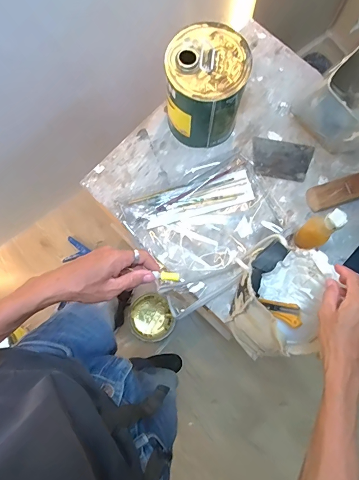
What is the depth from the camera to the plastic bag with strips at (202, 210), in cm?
78.4
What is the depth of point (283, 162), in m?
0.821
